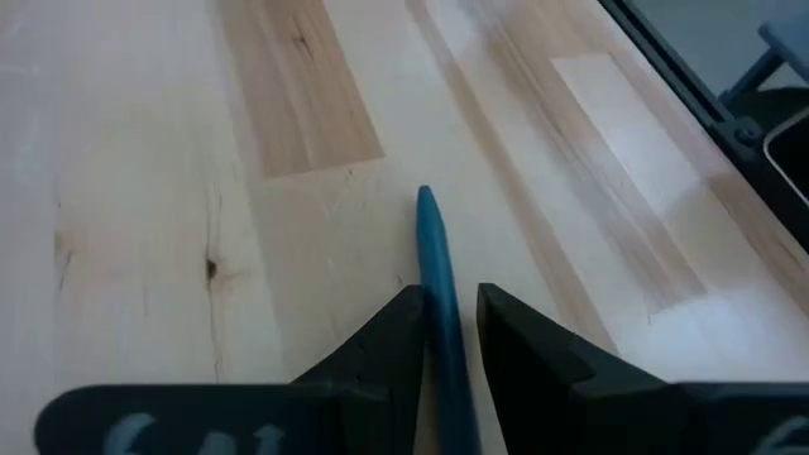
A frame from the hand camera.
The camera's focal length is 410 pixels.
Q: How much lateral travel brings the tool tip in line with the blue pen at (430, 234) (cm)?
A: left 0.4 centimeters
